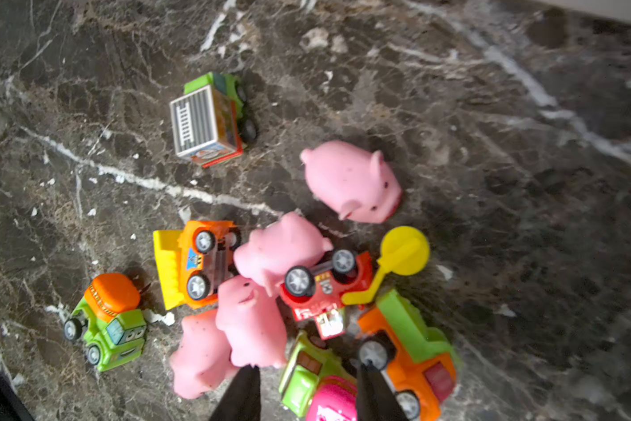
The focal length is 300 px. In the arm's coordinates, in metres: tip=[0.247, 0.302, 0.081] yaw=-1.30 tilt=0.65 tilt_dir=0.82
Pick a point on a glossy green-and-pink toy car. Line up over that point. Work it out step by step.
Glossy green-and-pink toy car: pixel (303, 379)
Spot straight below the gripper: (343, 329)
Error right in the picture ~ -0.017 m
Error up in the picture ~ -0.020 m
Picture right, in the arm's axes = (cos(yaw), sin(yaw)) = (cos(-1.30), sin(-1.30)) = (0.267, -0.964)
Picture up, in the arm's axes = (-sin(yaw), cos(yaw)) = (0.964, 0.267)
Move = error right * picture right + error up * picture up = -0.017 * (0.267, -0.964) + (-0.020) * (0.964, 0.267) = (-0.024, 0.011) m
Goal = tip + move = (0.247, 0.302) + (-0.024, 0.011) = (0.223, 0.313) m
Distance to move = sqrt((-0.024)**2 + 0.011**2) = 0.026 m
Lined up already (within 0.02 m)? 0.026 >= 0.02, so no
